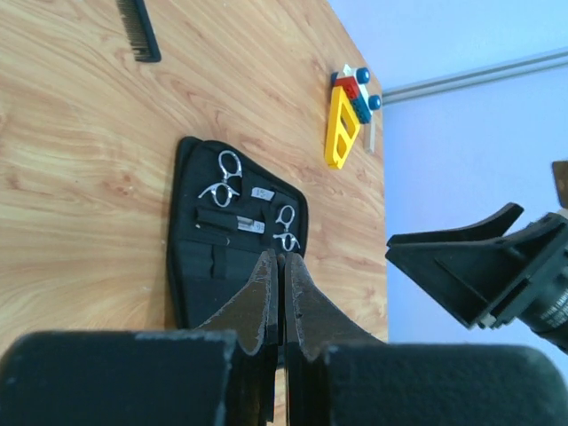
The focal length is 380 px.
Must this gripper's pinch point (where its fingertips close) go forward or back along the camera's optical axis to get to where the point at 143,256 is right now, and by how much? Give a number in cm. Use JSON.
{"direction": "forward", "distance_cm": 14.5}

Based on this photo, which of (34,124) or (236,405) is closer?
(236,405)

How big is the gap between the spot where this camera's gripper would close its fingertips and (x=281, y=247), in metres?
0.301

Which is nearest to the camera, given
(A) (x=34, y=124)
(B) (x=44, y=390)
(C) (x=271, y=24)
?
(B) (x=44, y=390)

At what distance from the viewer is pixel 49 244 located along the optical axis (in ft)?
0.769

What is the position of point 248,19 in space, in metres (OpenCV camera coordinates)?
(-0.041, -0.227, 0.452)

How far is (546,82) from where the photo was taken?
0.799m

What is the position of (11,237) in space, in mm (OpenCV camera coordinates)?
(-155, 14, 217)

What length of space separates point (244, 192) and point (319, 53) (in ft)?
1.146

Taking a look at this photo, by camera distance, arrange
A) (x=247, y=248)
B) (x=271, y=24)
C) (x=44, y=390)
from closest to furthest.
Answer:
(x=44, y=390) < (x=247, y=248) < (x=271, y=24)

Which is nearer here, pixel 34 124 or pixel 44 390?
pixel 44 390

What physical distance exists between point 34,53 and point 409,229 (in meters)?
0.786

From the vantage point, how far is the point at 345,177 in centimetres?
68.7

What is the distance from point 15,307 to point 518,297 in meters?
0.322

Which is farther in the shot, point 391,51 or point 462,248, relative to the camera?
point 391,51

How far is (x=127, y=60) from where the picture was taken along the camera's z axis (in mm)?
296

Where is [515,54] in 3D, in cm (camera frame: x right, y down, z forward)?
(49.3, -33.8, 81.0)

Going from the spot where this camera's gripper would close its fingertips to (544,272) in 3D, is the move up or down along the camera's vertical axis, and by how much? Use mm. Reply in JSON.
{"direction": "down", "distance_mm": 22}

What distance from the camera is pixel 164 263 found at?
0.313 meters

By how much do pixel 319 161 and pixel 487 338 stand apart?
512 millimetres

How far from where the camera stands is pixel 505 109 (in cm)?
83.0

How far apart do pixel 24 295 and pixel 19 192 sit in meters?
0.060

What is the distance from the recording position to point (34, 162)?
23.1cm

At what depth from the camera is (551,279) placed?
270 millimetres

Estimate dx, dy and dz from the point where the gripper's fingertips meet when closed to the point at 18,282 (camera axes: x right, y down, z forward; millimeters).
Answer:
(-151, 21, 69)

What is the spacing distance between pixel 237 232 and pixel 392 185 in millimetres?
619

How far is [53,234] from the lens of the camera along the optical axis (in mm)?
238
